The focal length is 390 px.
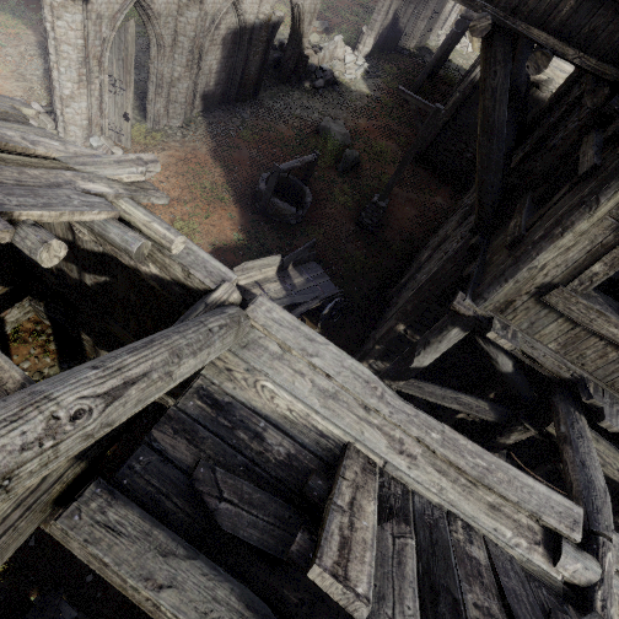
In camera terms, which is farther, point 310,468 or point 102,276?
point 102,276

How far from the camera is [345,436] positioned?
13.6 feet

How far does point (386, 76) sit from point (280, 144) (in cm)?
1095

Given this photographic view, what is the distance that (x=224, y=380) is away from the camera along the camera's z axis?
402cm

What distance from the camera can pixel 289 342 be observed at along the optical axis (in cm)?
445

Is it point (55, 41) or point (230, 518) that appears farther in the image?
point (55, 41)

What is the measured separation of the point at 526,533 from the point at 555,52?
20.8 feet

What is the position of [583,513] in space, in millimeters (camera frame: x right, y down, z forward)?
(3084, 2302, 4597)

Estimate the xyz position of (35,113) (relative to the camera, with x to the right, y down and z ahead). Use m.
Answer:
(-3.79, -2.70, 5.23)

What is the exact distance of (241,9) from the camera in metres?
13.8

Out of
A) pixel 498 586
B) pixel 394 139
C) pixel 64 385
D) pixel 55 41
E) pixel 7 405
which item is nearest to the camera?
pixel 7 405

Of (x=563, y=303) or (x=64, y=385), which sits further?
(x=563, y=303)

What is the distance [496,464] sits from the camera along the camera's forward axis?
14.6ft

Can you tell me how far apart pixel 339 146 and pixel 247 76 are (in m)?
4.88

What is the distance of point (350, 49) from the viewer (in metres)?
23.1

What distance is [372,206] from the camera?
14.6 metres

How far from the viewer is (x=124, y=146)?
43.3 ft

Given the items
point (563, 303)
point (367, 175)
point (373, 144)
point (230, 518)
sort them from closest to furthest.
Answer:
point (230, 518)
point (563, 303)
point (367, 175)
point (373, 144)

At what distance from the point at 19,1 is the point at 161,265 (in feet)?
66.5

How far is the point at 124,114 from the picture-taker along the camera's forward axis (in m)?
12.3

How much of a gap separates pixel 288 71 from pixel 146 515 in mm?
20487

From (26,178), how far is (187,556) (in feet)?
11.2

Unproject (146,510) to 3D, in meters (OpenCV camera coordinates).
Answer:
(-1.33, 1.63, 3.16)
